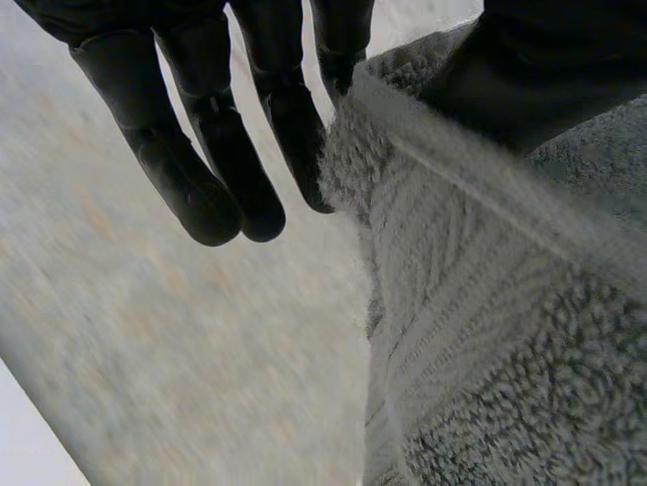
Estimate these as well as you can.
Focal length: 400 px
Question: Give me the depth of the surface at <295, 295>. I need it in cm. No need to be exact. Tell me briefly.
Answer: Looks like 66 cm.

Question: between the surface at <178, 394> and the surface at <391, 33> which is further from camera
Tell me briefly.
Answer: The more distant is the surface at <391, 33>.

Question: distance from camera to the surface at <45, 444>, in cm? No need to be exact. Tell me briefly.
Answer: Estimated at 58 cm.

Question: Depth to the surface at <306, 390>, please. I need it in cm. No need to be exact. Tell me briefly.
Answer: 64 cm.

